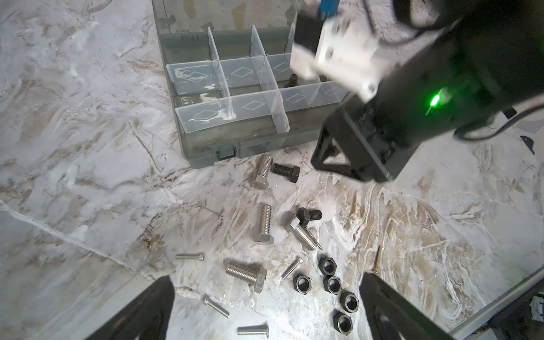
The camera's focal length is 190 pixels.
If the image is revealed gradually from the bottom up, which of the silver bolt @ (206, 301) or the black bolt @ (284, 170) appears first?
A: the black bolt
B: the silver bolt
B
After giving the photo a quarter turn to the right, is the gripper above or below the silver bolt @ (206, 301)?
A: above
B: below
B
